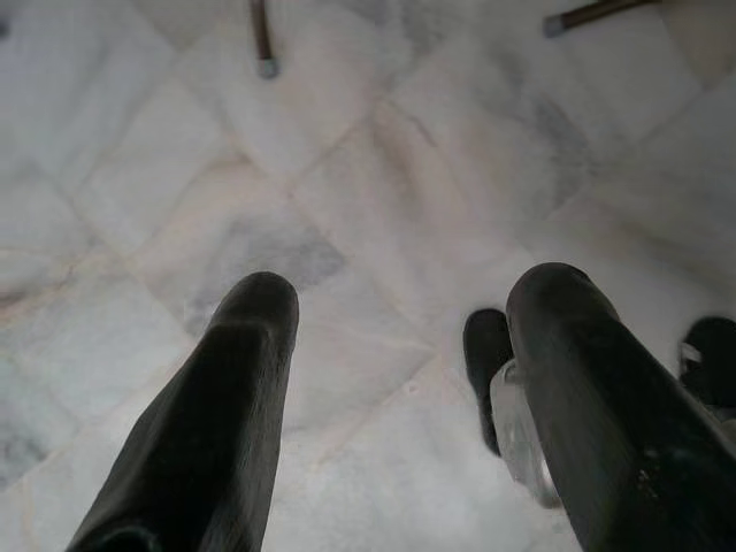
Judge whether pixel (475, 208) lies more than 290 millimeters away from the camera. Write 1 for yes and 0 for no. 1
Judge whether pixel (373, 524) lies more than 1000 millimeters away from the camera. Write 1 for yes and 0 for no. 0
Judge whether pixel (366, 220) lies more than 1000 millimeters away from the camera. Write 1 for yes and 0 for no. 0
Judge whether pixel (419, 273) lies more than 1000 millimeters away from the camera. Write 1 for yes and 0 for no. 0
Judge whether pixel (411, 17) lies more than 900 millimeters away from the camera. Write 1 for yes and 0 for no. 0
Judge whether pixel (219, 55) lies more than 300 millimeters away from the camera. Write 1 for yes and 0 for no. 1
